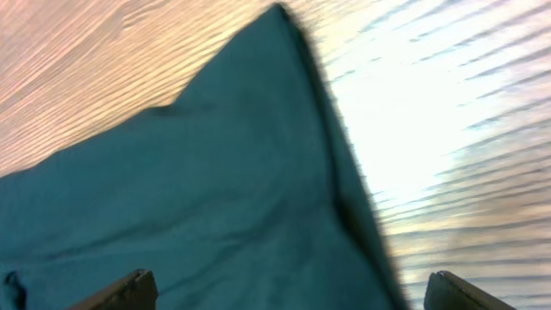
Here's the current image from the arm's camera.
fingertip-to-garment at pixel x=208, y=196 distance ... 5.8 inches.
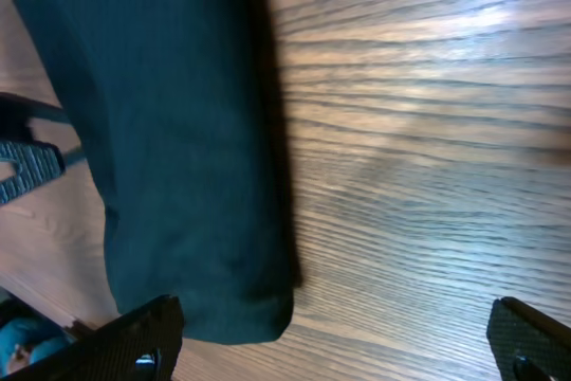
fingertip-to-dark cloth at pixel x=146, y=59 distance ... 5.5 inches.
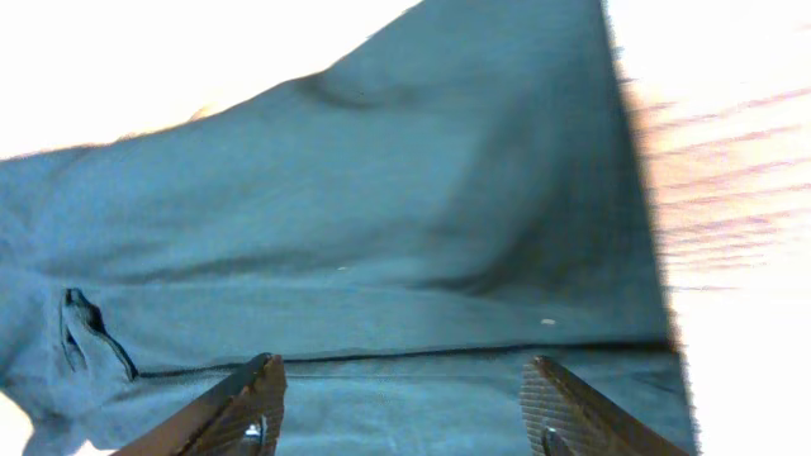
fingertip-to-garment at pixel x=382, y=227 distance ... 4.6 inches.
